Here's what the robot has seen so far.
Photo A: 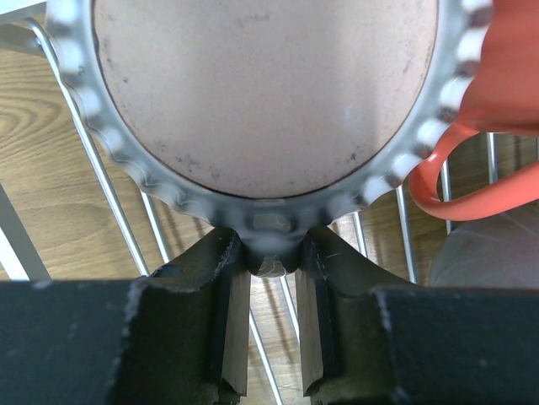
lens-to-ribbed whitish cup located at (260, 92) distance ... 8.1 centimetres.
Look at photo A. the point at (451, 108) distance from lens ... 8.4 centimetres.
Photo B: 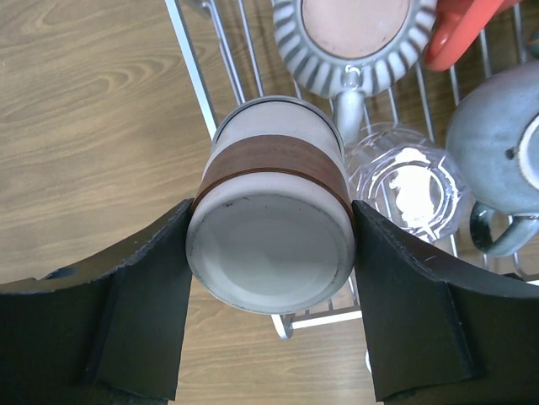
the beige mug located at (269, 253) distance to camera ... 12.0 centimetres.
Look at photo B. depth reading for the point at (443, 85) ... 28.8 centimetres.
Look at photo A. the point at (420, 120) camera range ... 8.6 centimetres.
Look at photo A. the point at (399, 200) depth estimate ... 19.2 centimetres.
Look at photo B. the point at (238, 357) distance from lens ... 38.7 centimetres.
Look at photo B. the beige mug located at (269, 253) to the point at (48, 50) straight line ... 40.4 centimetres.
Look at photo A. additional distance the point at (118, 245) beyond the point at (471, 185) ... 3.1 centimetres.
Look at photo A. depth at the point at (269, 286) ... 21.7 centimetres.
